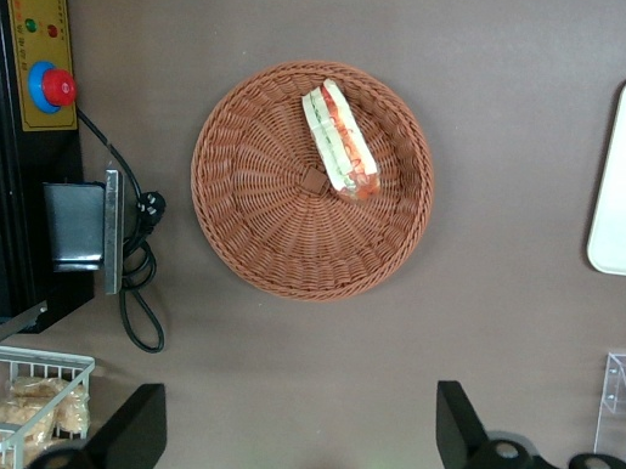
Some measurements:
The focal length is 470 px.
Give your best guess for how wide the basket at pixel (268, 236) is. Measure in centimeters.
29.0
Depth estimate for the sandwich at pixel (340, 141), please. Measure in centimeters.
51.1
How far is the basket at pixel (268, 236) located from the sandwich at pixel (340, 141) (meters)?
0.180
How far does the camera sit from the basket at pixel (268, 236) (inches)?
24.1
